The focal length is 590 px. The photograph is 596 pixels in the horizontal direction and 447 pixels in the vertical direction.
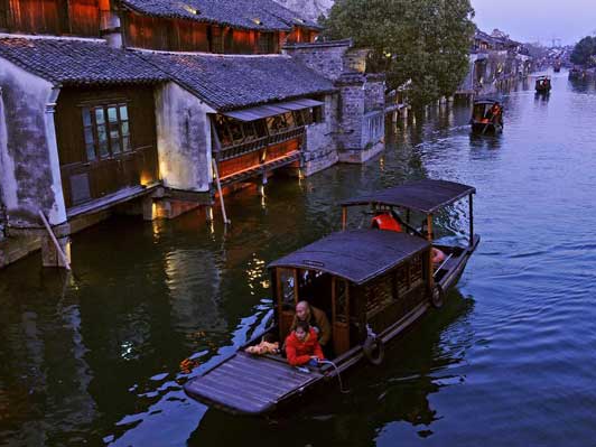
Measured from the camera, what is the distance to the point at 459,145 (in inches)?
1612

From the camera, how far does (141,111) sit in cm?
2053

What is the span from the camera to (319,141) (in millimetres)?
32110

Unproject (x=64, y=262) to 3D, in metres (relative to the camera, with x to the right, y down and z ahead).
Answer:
(-6.77, 1.14, 16.95)

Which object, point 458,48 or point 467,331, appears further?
point 458,48

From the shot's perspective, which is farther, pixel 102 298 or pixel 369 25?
pixel 369 25

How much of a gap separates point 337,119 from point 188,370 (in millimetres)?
24470

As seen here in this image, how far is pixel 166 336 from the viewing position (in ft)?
43.9

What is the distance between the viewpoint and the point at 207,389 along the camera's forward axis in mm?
9258

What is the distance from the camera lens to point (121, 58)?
19512 mm

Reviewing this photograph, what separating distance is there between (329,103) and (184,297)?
20381 millimetres

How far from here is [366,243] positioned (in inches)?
475

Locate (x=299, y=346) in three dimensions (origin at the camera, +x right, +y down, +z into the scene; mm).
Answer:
(29, 2144, 10228)

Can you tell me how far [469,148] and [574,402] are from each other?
1185 inches

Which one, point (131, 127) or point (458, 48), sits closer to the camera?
point (131, 127)

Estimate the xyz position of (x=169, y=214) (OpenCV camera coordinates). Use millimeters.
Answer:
(-4928, -344, 22523)

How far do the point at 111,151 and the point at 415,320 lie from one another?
37.3ft

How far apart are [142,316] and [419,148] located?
2878 cm

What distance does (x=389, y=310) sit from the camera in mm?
12085

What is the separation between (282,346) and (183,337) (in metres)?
3.27

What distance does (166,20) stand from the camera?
22.8m

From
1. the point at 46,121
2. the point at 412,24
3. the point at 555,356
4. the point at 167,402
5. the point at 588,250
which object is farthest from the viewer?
the point at 412,24

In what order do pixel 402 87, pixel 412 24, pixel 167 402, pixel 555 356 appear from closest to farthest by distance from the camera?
pixel 167 402 < pixel 555 356 < pixel 412 24 < pixel 402 87
